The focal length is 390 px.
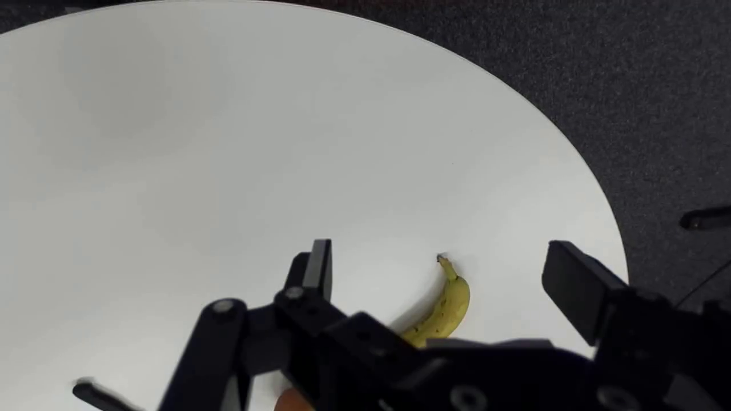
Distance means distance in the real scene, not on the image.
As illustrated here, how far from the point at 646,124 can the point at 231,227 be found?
1.43m

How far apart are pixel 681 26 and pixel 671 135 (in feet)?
1.16

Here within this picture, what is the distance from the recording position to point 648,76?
124.0cm

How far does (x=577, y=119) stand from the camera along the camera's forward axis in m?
1.26

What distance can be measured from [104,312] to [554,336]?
64.0 cm

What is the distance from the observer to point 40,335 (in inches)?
18.96

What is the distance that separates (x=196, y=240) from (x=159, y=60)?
200 mm

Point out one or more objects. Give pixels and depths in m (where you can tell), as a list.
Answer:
- knife (100, 397)
- banana (451, 305): 0.523 m

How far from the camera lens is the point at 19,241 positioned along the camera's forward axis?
430 millimetres

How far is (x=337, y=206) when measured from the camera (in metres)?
0.47

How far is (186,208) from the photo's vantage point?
445mm

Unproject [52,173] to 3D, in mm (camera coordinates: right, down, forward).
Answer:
(-319, -32, 406)

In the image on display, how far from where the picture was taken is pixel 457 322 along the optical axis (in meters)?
0.53

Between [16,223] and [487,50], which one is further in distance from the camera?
[487,50]

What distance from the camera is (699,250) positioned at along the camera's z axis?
1.58m

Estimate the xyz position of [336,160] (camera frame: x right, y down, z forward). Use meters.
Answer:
(-0.027, -0.051, 0.450)

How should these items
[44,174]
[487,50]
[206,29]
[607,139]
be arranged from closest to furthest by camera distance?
[206,29]
[44,174]
[487,50]
[607,139]

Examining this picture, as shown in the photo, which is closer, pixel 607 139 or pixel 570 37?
pixel 570 37
